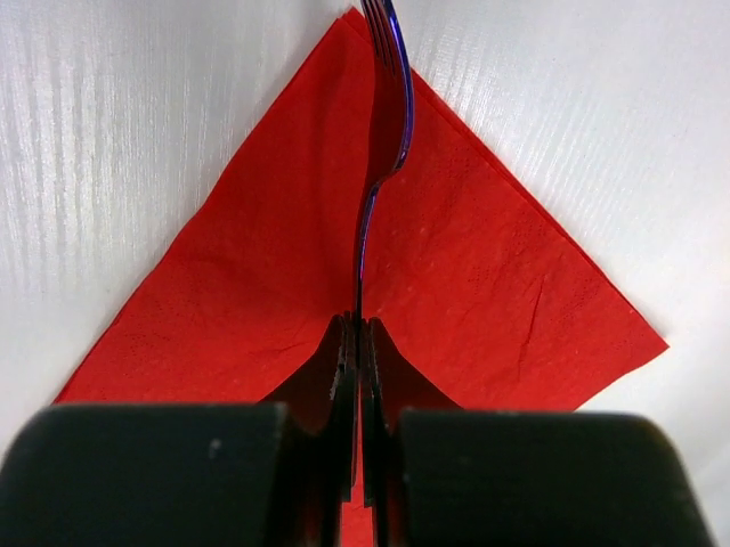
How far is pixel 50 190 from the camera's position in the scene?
0.395 ft

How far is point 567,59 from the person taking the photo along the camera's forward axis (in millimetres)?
128

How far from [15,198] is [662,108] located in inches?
7.64

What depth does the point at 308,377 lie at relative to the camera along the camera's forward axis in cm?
9.4

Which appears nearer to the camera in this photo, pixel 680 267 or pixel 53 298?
pixel 53 298

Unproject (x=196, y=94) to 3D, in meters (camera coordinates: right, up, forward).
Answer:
(-0.044, 0.047, 0.115)

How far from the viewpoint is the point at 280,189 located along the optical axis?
0.432ft

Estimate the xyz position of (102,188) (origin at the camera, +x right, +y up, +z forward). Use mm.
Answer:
(-73, 24, 123)

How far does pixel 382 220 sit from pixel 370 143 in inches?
1.02

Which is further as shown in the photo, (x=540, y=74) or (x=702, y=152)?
(x=702, y=152)

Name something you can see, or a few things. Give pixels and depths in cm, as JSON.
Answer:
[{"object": "slender blue-purple fork", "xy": [386, 125], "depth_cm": 12.5}]

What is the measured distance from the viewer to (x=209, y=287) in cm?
14.6

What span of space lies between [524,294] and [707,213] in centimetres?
7.6

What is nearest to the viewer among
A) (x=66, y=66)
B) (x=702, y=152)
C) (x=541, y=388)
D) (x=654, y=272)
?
(x=66, y=66)

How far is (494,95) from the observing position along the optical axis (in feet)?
0.426

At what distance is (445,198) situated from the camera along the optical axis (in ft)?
0.473

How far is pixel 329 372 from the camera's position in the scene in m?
0.098

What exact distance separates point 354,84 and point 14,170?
92mm
